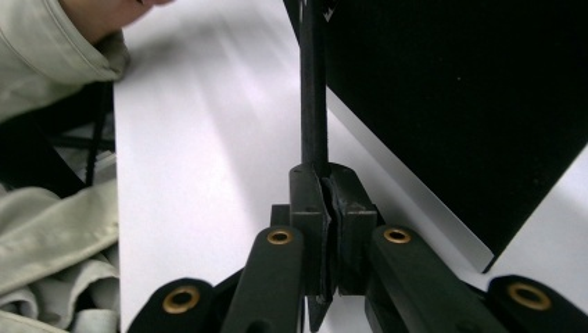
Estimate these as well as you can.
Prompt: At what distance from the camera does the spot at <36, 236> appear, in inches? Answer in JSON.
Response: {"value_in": 9.2}

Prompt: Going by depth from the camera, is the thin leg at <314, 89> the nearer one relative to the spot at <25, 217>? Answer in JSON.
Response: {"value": true}

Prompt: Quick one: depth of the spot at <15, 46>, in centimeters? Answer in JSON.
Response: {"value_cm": 27.8}

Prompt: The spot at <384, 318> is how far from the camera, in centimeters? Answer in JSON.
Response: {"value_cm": 6.6}

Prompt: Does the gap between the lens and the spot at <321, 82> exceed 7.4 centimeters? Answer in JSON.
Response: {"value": true}

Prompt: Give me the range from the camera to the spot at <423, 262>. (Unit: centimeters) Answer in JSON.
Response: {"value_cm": 6.0}

